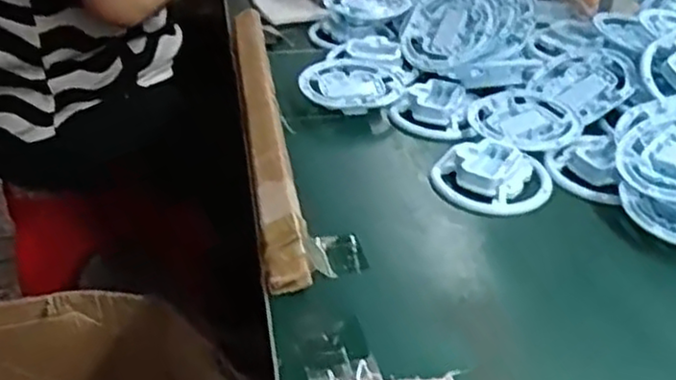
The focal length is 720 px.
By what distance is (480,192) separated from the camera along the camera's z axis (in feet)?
2.033

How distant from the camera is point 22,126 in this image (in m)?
0.991

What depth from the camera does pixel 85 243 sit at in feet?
3.714

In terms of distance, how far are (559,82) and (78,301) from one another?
22.06 inches

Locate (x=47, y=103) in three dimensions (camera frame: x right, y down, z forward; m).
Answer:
(-0.396, -0.119, 0.980)

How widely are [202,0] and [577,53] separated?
0.660 m

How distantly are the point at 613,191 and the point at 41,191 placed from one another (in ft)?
2.673

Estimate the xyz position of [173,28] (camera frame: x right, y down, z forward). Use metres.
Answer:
(-0.267, -0.263, 1.166)

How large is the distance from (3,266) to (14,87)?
3.434 ft

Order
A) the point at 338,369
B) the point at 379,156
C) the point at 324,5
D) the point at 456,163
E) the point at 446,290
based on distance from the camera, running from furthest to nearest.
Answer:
the point at 324,5 → the point at 379,156 → the point at 456,163 → the point at 446,290 → the point at 338,369

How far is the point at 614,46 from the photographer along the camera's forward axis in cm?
78.3

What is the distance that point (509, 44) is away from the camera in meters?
0.819

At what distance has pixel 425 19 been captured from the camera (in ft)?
2.746

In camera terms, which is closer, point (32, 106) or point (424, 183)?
point (424, 183)

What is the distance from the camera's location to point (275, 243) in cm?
53.1

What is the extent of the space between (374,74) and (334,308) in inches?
14.15

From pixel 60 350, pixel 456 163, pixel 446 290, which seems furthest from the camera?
pixel 60 350

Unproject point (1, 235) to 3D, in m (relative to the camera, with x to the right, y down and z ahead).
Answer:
(-0.921, 0.125, 1.966)

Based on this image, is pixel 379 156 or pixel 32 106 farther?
pixel 32 106

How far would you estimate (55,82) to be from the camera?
983mm

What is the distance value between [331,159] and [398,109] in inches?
3.55

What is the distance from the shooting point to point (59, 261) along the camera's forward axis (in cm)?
114.3
